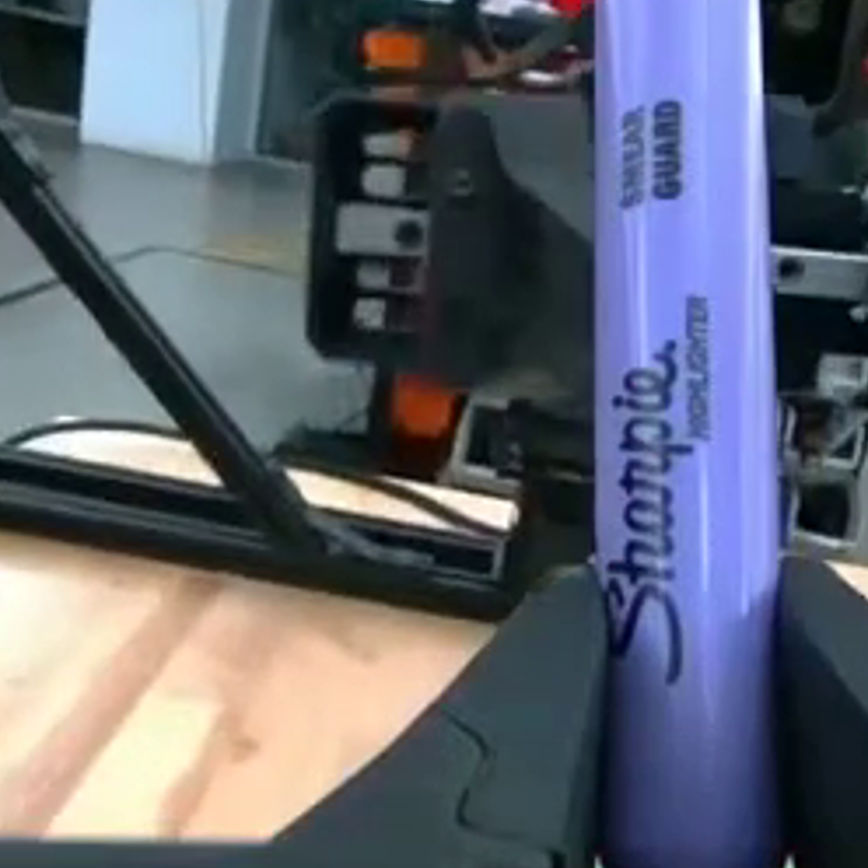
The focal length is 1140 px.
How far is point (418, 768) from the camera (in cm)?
6.6
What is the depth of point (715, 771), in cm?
9.2
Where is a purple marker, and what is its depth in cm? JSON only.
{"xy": [677, 344], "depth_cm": 10.4}
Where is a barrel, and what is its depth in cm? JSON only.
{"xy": [684, 778], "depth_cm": 9.2}
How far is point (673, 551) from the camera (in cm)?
9.8
